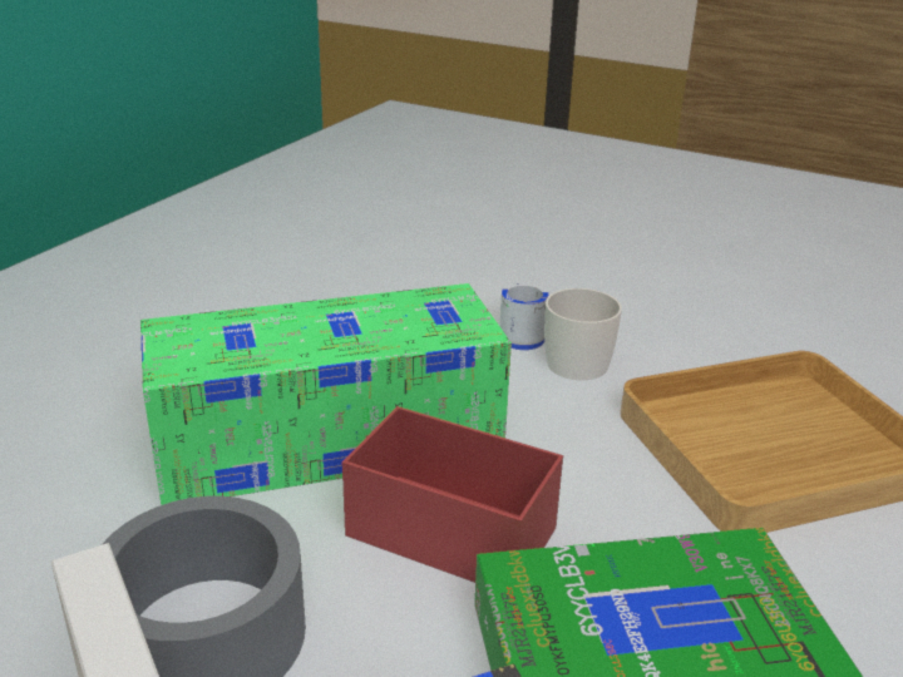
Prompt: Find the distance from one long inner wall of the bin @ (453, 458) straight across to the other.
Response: ~5.8 centimetres

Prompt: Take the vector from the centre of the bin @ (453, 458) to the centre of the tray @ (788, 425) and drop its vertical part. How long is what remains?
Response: ~22.7 centimetres

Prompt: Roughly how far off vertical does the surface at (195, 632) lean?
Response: ~88°

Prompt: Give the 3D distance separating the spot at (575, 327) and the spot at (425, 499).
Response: ~21.5 centimetres

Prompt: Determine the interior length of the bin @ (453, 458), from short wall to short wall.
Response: ~10.0 centimetres

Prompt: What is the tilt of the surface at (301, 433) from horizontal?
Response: ~90°

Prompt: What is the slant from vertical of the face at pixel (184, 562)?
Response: ~0°

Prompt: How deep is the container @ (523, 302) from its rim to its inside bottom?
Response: ~3.3 centimetres

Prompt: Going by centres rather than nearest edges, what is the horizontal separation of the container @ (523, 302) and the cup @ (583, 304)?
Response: ~5.4 centimetres

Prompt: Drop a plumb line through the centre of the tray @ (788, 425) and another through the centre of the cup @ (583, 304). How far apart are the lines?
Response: ~15.3 centimetres

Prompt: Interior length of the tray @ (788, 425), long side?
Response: ~15.2 centimetres

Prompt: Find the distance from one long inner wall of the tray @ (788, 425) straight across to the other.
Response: ~13.5 centimetres

